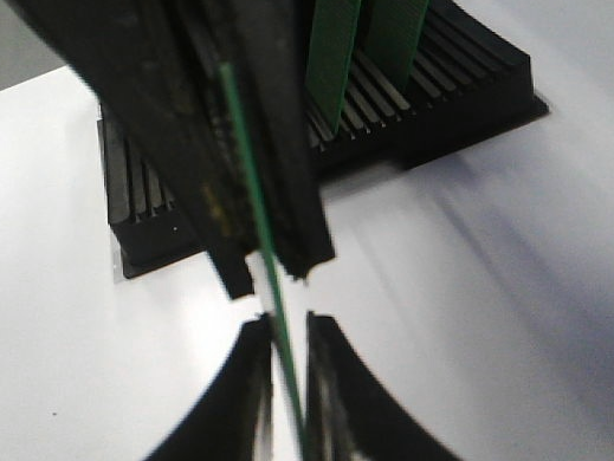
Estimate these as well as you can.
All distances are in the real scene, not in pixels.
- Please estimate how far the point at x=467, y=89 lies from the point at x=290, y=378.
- Approx. 27.3 cm
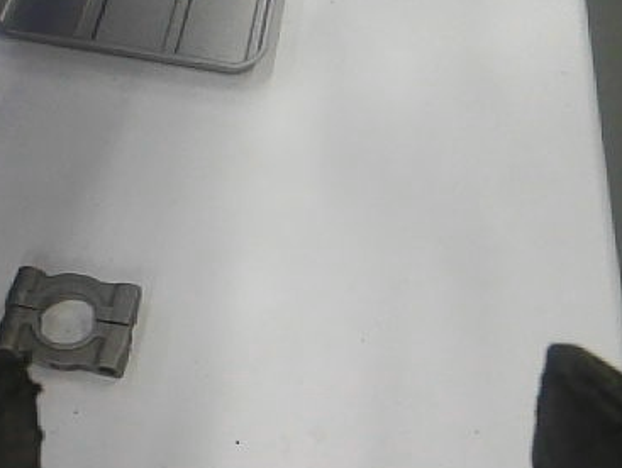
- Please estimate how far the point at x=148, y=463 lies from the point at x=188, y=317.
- Approx. 6.4 cm
